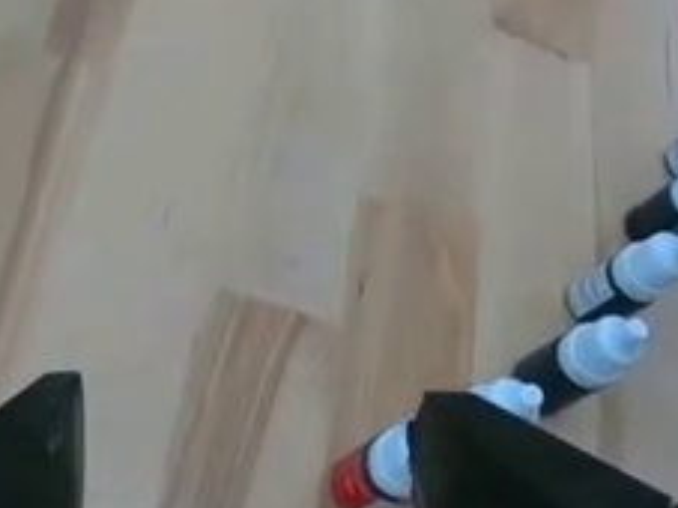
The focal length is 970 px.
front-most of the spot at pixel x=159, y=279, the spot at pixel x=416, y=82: the spot at pixel x=159, y=279
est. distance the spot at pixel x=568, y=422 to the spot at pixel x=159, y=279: 13.3cm
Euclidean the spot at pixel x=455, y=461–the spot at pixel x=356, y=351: 19.7cm
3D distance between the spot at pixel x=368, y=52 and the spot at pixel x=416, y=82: 2.0cm
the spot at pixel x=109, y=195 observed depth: 28.1cm
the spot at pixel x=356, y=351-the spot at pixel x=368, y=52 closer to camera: the spot at pixel x=356, y=351
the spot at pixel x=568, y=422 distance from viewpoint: 31.1cm
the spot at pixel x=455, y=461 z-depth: 9.6cm
